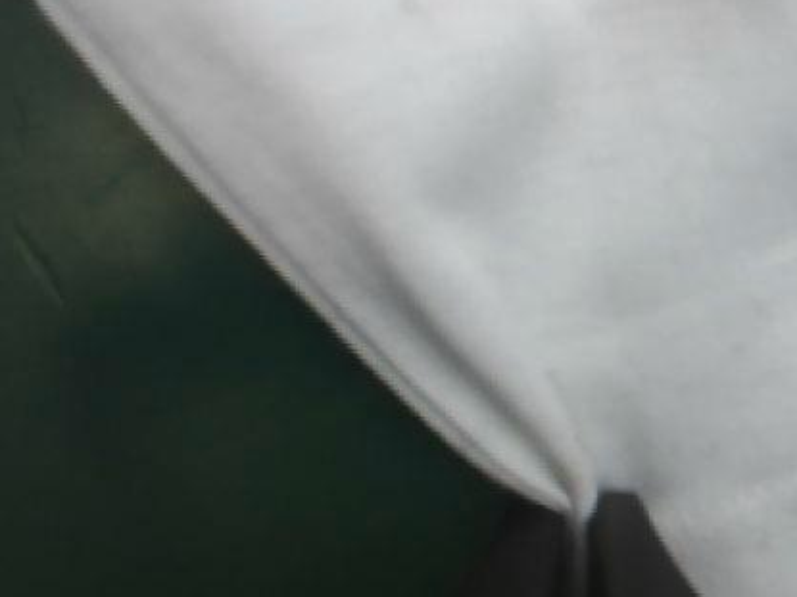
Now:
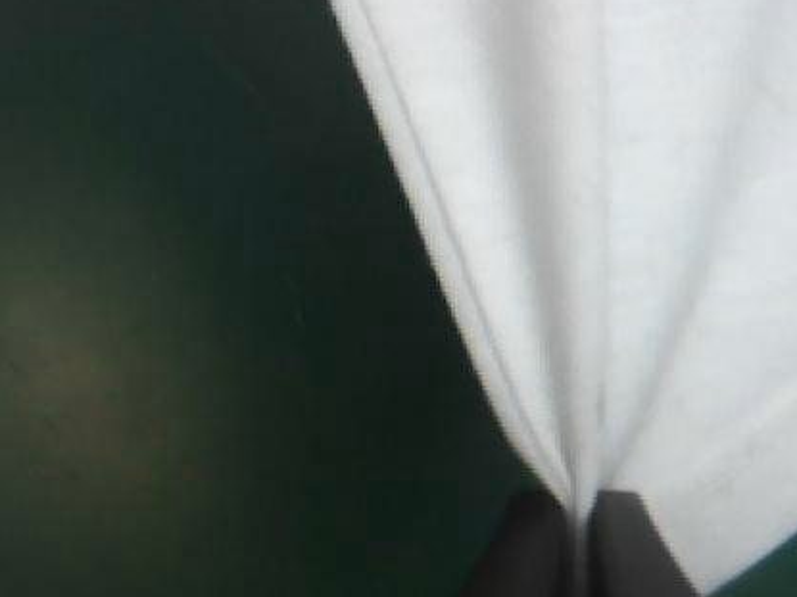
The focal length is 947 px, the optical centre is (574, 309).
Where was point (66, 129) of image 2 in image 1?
out of view
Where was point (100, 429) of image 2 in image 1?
out of view
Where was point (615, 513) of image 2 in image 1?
on the gripper
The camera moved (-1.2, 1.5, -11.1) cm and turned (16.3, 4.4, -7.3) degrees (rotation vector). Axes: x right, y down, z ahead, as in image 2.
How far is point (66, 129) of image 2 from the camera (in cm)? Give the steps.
Same point in image 1: out of view, so can't triangulate
Depth: about 17.9 cm
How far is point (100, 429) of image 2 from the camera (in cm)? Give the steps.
Same point in image 1: out of view, so can't triangulate
Depth: about 19.1 cm
